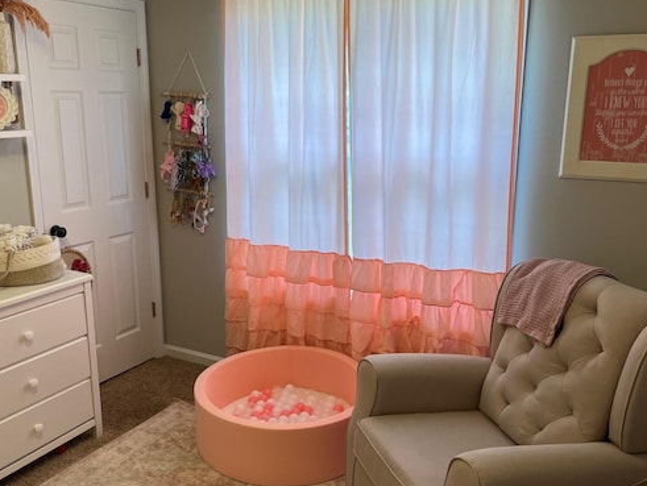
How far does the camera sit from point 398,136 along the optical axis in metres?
2.73

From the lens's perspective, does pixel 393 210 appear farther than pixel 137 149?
No

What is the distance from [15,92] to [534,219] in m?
2.43

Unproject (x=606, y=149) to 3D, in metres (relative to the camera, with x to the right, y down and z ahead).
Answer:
(1.12, -0.37, 2.45)

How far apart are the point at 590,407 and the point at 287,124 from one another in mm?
1830

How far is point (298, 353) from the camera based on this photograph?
315 cm

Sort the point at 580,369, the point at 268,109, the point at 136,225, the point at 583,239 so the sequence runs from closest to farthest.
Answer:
the point at 580,369, the point at 583,239, the point at 268,109, the point at 136,225

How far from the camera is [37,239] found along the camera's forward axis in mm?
2717

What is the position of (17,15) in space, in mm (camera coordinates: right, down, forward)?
(-1367, -1020, 2669)

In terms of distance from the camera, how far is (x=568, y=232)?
2579 mm

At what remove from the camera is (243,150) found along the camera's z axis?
3.15 m

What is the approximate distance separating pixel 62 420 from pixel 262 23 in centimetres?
209

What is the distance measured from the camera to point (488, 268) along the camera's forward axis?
268 cm

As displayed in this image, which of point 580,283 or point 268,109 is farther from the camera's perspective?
point 268,109

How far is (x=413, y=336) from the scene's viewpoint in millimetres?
2899

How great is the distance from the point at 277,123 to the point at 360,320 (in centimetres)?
106

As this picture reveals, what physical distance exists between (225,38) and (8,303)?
1.64 m

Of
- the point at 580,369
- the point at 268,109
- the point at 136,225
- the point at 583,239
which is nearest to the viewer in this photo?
the point at 580,369

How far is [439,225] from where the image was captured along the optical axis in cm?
273

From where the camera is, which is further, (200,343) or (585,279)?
(200,343)

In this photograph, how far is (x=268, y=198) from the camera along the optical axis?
10.3 feet

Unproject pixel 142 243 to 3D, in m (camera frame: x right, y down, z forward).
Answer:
(-1.09, 0.00, 3.61)

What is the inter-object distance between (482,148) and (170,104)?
5.84ft
